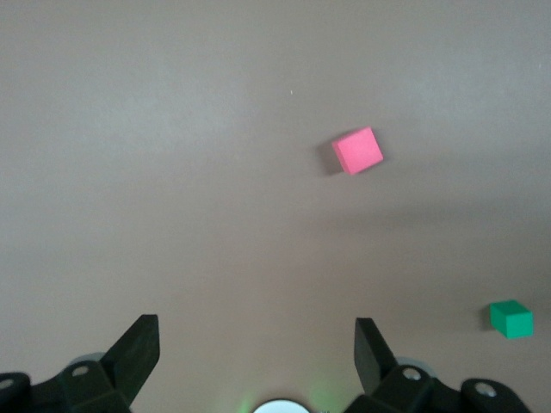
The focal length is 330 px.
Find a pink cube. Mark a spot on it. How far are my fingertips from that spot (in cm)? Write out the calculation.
Where the fingertips would meet: pixel (257, 336), depth ≈ 16.4 cm
Pink cube: pixel (356, 150), depth ≈ 54.6 cm
Forward = object depth − fingertip depth = 54.6 − 16.4 = 38.2 cm
Right of the fingertips ≈ 13.9 cm
Down from the fingertips ≈ -16.1 cm
Straight-line distance = √(forward² + right² + down²) = √(38.2² + 13.9² + (-16.1)²) = 43.7 cm
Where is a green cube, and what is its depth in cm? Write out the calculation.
Position in the image: (511, 318)
Edge pixels: (511, 300), (511, 338)
Span in the image = 338 − 300 = 38 px
Physical span ≈ 7.3 cm
Distance from the camera = focal length × physical span / span in the image = 330 × 7.3 / 38 = 63.4 cm
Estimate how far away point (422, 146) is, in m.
0.603
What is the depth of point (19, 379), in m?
0.119
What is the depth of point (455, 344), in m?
0.688
